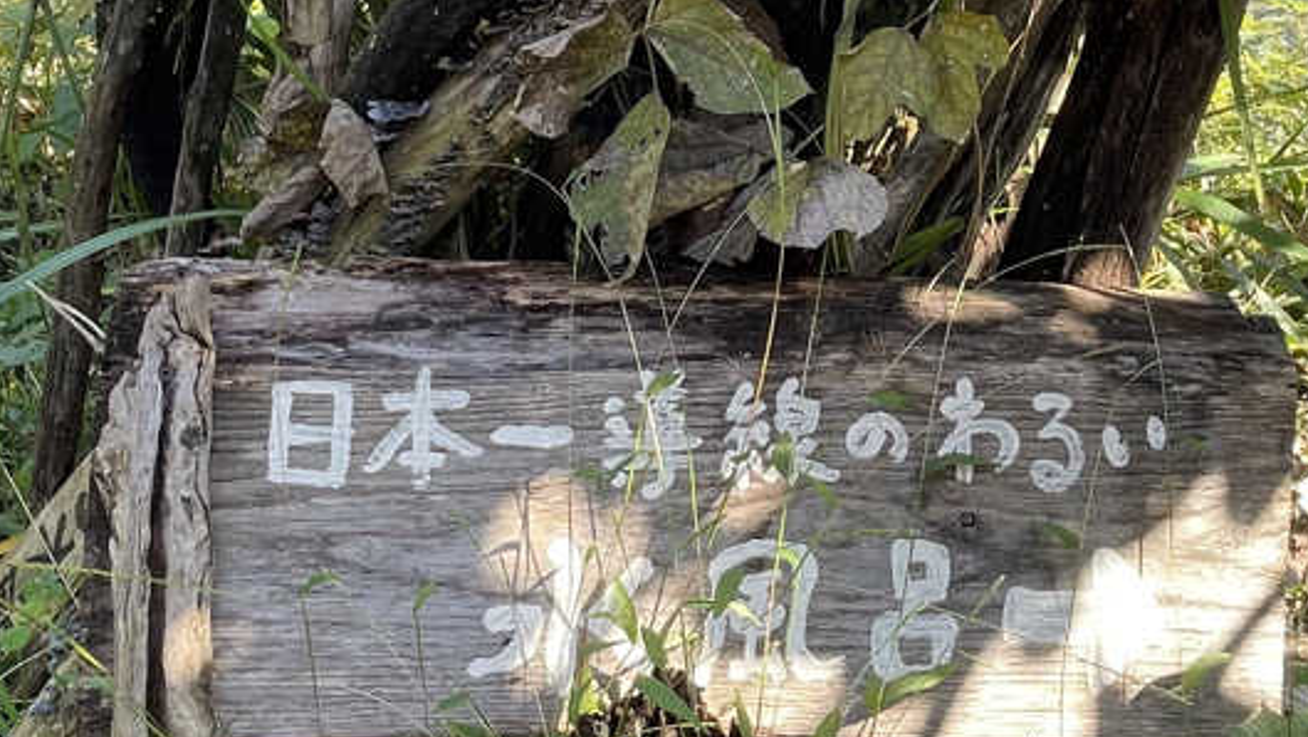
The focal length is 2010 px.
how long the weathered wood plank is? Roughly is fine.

62 cm.

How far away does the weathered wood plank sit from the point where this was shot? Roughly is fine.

117 cm.

